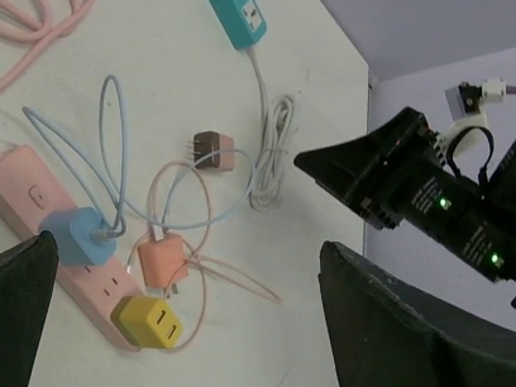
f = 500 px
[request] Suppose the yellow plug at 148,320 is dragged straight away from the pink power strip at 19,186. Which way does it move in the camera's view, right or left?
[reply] Right.
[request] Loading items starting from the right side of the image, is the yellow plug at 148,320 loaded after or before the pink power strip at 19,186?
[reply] Before.
